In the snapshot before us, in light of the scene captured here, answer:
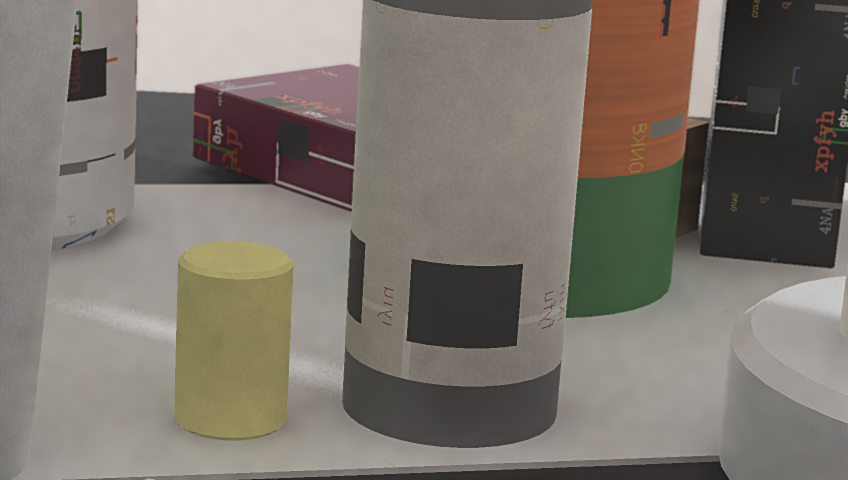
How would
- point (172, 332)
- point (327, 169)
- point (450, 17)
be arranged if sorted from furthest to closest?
1. point (327, 169)
2. point (172, 332)
3. point (450, 17)

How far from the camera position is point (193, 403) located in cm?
44.2

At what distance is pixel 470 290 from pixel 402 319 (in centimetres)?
1.7

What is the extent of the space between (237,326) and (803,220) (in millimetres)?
228

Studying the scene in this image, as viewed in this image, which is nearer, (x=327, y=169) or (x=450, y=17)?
(x=450, y=17)

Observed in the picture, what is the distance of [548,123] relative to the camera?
431 millimetres

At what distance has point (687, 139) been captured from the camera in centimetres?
61.5

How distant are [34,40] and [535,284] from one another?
12.8 centimetres

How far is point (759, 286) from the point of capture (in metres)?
0.579

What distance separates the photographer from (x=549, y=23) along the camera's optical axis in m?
0.424

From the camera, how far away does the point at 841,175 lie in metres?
0.592

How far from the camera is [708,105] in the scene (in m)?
3.307

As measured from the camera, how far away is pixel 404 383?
445 mm

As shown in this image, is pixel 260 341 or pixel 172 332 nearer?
pixel 260 341

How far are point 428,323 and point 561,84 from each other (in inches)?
2.40

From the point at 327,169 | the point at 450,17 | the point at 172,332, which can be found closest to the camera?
the point at 450,17

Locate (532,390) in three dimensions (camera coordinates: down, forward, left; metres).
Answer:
(0.035, 0.451, -0.025)

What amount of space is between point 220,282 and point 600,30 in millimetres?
142

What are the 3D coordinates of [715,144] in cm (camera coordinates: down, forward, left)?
(-2.9, 59.5, -8.8)

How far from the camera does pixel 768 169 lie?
0.595 meters

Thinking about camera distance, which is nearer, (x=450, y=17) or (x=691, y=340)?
(x=450, y=17)

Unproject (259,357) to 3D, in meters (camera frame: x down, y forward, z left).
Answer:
(0.026, 0.438, 0.037)

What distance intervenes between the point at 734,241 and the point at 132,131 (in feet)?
0.611
